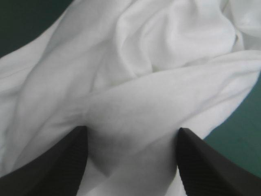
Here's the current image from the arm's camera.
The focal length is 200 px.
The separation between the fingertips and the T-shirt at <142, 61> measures 2 in.
